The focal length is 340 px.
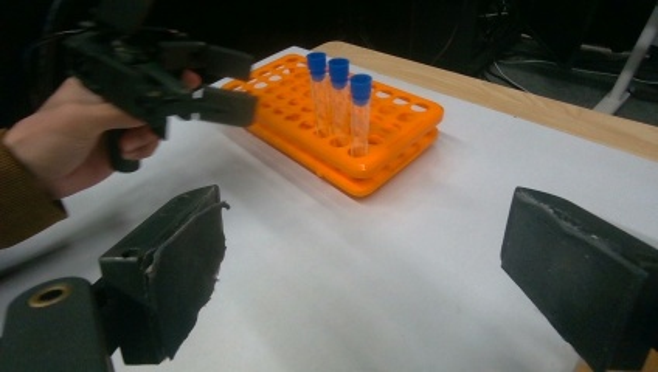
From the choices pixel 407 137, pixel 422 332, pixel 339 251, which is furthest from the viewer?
pixel 407 137

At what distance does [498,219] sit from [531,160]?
0.090 m

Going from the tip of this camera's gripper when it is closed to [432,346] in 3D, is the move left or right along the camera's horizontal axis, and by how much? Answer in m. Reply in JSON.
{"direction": "right", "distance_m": 0.057}

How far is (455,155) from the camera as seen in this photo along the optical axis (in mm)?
345

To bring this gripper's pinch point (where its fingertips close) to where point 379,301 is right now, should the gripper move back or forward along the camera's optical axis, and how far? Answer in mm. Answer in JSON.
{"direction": "forward", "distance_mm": 128}

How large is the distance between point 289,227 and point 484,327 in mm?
168

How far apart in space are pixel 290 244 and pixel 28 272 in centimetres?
23.5

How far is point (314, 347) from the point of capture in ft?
0.727

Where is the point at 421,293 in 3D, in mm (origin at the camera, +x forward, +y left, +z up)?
(240, -66, -77)

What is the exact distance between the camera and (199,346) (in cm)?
23.1

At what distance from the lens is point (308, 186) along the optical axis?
335mm

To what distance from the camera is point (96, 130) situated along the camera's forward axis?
24.6 cm

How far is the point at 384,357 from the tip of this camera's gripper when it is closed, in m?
0.146

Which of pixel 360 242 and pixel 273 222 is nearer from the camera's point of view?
pixel 360 242

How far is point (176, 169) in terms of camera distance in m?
0.380

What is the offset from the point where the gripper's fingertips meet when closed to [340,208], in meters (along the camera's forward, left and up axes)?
(0.197, -0.002, -0.015)

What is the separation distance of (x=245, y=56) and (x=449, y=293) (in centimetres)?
26.2

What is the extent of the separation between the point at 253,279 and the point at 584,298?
23.1cm

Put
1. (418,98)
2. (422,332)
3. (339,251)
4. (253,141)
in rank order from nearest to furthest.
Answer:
(422,332), (339,251), (418,98), (253,141)

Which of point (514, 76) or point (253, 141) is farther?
point (514, 76)

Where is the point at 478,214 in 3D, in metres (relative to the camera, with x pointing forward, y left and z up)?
(0.287, -0.128, -0.025)

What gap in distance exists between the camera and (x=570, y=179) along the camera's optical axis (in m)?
0.304

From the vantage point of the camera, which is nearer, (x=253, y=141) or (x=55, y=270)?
(x=55, y=270)

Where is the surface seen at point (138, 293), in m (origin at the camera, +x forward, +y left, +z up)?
(0.061, 0.035, -0.020)

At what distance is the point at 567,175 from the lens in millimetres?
308

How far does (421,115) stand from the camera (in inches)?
12.57

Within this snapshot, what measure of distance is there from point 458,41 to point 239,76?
142.0 cm
